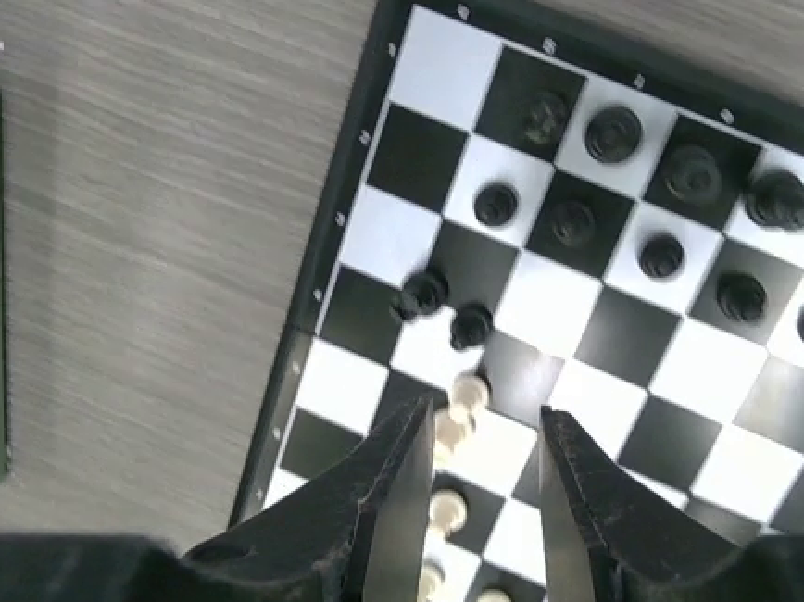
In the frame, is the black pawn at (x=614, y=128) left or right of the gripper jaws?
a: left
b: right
b
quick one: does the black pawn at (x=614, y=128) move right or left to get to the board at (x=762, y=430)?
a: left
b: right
b
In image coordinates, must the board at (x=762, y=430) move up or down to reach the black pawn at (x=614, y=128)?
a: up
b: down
a
